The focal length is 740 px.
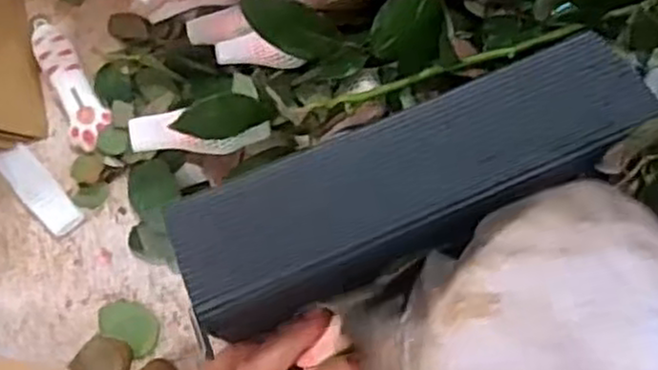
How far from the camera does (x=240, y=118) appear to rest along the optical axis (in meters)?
0.43

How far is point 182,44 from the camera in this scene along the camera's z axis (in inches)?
21.03

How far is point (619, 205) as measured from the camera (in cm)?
28.5

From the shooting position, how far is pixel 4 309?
485mm

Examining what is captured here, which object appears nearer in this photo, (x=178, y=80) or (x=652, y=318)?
(x=652, y=318)

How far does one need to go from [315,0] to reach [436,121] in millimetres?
196

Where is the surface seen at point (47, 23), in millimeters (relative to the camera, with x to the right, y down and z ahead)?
(-212, -122, 554)

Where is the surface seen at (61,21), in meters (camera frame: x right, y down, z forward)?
(-0.203, -0.124, 0.557)

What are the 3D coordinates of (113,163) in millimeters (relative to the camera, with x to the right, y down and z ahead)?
(-149, -15, 512)

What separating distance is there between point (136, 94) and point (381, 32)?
0.616 feet

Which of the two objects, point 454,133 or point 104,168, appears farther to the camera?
point 104,168

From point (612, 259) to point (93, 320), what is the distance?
341 mm

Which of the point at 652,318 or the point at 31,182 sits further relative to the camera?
the point at 31,182

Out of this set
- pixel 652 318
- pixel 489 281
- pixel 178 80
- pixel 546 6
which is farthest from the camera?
pixel 178 80

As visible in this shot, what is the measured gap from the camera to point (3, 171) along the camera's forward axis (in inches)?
20.18

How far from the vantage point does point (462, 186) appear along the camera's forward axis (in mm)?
304

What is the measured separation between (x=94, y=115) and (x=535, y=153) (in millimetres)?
328

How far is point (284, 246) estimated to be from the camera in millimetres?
302

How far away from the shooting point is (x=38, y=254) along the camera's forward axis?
49.7cm

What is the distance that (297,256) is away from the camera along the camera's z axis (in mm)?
300

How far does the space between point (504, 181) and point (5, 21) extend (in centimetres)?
40.5

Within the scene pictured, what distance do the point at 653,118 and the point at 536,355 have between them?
0.422ft

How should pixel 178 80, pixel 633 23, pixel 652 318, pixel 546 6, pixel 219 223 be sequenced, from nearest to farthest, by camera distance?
pixel 652 318 → pixel 219 223 → pixel 633 23 → pixel 546 6 → pixel 178 80
